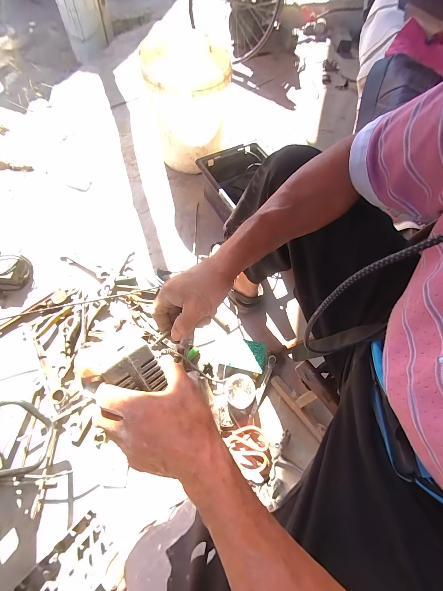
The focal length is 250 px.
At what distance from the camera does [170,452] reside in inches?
9.47

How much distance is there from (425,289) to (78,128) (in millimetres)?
1503

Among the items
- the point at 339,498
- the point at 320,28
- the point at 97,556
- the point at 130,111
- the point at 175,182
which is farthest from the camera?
the point at 320,28

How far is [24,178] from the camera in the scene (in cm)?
105.3

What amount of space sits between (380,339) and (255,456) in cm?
49.2

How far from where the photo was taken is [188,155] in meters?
0.996

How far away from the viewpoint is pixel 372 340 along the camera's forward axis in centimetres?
34.8

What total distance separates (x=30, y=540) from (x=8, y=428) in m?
0.262

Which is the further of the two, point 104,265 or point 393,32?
point 393,32

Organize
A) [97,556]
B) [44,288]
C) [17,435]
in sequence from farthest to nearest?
[44,288], [17,435], [97,556]

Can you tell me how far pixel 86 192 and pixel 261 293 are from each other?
2.721ft

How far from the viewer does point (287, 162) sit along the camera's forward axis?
424 millimetres

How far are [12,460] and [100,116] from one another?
141.0 cm

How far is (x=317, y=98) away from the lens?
1.430 meters

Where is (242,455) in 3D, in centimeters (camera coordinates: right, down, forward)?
(5.4, 41.8, 65.1)

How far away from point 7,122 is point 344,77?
203.0cm

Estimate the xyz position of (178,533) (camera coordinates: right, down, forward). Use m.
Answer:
(-0.085, 0.467, 0.489)

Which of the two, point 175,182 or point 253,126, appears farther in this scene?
point 253,126

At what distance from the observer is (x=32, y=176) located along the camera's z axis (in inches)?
41.70

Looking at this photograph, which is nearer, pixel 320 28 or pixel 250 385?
pixel 250 385

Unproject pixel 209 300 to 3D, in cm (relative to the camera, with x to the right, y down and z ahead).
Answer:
(-1.5, 0.7, 31.2)

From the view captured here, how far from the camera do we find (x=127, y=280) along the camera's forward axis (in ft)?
2.739

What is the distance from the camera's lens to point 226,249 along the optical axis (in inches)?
12.55
